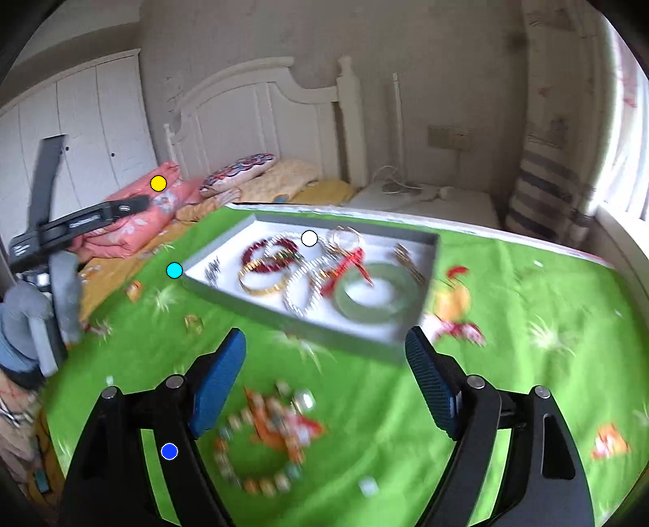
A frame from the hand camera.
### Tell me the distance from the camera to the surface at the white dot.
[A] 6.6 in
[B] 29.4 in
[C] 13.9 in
C

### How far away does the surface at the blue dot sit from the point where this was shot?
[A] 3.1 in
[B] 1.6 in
B

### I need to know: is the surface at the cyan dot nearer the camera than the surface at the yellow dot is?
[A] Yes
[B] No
A

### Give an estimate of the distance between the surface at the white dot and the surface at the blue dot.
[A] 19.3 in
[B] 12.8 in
B

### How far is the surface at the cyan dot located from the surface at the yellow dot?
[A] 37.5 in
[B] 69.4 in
A

